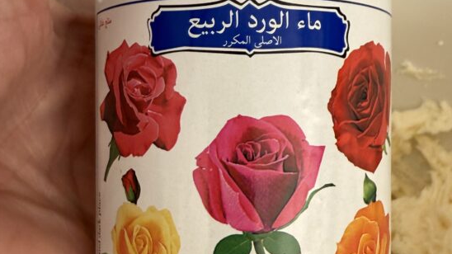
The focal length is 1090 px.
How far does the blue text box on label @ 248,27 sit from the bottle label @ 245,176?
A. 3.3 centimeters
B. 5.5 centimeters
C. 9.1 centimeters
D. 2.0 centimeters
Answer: A
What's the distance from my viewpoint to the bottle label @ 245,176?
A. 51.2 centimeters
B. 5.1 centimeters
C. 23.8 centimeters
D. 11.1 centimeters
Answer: C
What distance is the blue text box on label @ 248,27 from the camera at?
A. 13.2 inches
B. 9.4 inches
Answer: B
